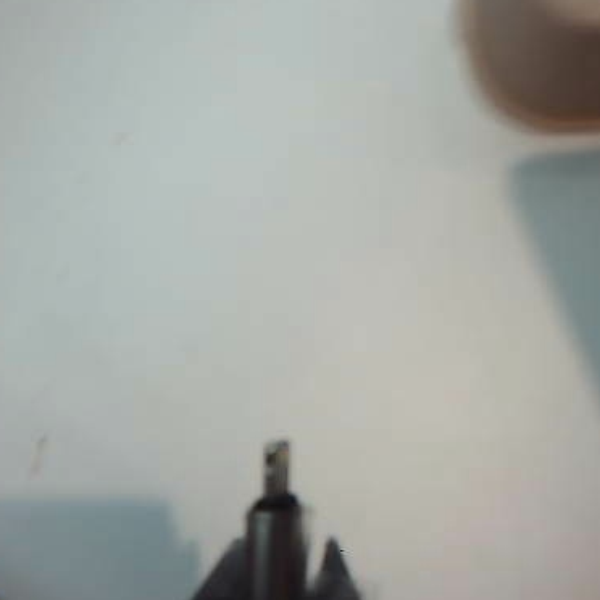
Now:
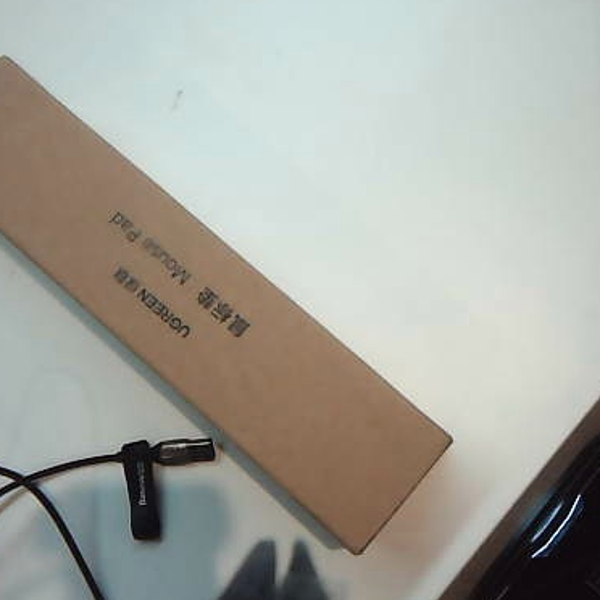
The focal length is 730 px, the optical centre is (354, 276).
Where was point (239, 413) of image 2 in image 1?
out of view
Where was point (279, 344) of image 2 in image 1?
out of view
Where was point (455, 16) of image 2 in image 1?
[418, 250]
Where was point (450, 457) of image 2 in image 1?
out of view
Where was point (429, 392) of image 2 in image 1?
out of view
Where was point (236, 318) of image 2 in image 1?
out of view
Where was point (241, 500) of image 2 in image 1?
out of view
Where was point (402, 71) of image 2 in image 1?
[361, 341]
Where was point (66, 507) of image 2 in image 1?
out of view
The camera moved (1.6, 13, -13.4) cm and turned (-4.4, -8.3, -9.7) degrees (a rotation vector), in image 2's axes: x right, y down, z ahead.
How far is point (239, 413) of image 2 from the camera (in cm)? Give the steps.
Match in image 1: out of view, so can't triangulate
Depth ≈ 33.1 cm
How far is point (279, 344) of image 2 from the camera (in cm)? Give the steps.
Match in image 1: out of view, so can't triangulate
Depth ≈ 33.8 cm
